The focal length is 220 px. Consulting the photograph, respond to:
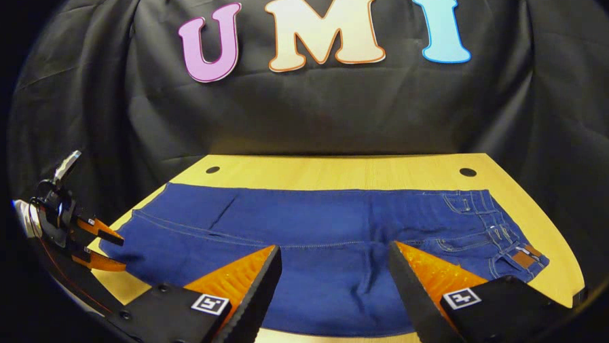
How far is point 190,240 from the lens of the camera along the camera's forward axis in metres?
0.389

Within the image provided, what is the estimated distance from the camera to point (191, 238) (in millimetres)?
397

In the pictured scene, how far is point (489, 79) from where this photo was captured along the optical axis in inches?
19.35

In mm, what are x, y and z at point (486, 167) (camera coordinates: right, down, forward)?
(598, 1, 540)

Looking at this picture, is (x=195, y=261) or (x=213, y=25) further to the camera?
(x=213, y=25)

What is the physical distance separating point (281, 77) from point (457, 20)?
66.2 cm

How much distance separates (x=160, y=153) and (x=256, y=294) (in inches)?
41.13

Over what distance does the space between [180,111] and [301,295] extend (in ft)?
2.786

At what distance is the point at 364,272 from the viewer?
0.297m

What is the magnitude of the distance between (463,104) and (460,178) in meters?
0.301

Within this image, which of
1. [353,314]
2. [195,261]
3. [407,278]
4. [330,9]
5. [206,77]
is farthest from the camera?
[206,77]

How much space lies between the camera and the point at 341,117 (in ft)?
2.220

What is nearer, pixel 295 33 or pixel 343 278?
pixel 343 278

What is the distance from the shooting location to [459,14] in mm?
402

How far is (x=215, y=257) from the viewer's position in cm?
34.8

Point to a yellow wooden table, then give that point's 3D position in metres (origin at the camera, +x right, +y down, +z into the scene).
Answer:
(332, 164), at (0.089, -0.024, 0.695)

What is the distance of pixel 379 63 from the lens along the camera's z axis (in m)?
0.568

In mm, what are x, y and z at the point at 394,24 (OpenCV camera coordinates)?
(268, -526, 495)
